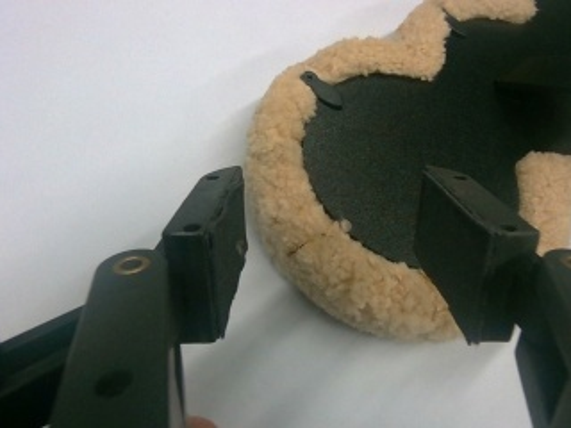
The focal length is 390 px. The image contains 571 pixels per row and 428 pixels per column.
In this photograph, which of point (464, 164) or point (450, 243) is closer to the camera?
point (450, 243)

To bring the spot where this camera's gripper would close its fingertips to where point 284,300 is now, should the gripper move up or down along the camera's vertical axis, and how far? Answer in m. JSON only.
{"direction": "down", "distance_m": 0.037}

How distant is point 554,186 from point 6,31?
0.249 m

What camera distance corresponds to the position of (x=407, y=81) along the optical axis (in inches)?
6.71

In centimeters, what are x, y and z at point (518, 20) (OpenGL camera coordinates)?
(12.7, 10.6, -20.3)

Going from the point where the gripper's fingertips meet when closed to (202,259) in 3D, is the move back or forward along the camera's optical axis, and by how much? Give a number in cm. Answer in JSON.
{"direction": "back", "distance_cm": 3.0}

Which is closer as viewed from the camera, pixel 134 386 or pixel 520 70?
pixel 134 386

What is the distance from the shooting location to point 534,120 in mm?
173

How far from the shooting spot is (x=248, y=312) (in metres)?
0.143

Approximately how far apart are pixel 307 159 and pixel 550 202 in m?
0.100

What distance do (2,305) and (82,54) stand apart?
11.5 centimetres

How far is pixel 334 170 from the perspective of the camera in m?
0.145

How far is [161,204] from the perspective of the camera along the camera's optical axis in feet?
0.511

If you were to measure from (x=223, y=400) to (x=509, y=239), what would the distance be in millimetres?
103

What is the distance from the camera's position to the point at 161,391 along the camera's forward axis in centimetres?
5.0

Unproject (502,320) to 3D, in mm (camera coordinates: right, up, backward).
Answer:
(45, -22, -77)

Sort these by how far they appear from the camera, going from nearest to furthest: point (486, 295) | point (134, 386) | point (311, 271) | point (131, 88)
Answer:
point (134, 386), point (486, 295), point (311, 271), point (131, 88)

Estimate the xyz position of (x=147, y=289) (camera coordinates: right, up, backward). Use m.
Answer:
(-0.024, -0.013, -0.068)

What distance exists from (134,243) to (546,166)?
171 millimetres

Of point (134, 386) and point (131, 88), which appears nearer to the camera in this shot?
point (134, 386)

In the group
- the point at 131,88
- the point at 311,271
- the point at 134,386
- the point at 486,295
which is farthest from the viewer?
the point at 131,88

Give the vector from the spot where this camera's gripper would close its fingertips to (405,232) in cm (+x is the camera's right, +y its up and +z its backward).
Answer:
(3.3, -1.1, -3.2)

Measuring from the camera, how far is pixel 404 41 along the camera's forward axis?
178 mm

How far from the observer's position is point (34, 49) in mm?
179

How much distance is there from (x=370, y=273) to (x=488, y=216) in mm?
54

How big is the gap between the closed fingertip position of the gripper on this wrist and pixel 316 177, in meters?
0.035

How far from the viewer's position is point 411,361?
0.145 meters
